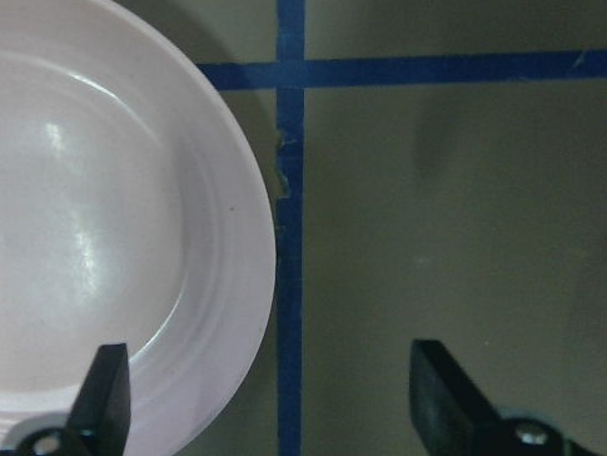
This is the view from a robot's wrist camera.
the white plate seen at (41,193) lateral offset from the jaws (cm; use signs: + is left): 8.0
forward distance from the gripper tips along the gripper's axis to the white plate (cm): 6.0
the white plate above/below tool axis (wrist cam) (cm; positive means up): 3.8
